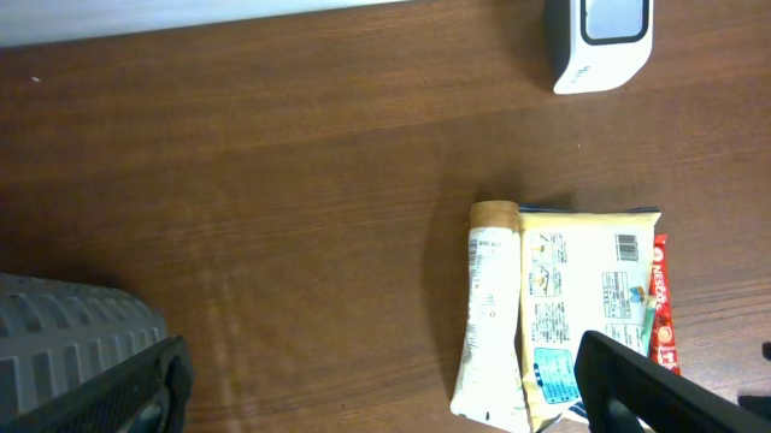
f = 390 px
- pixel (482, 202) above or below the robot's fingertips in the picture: above
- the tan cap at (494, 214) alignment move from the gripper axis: right by 10.1 cm and down by 8.9 cm
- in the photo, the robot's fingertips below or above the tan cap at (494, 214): below
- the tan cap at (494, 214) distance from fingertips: 29.6 cm
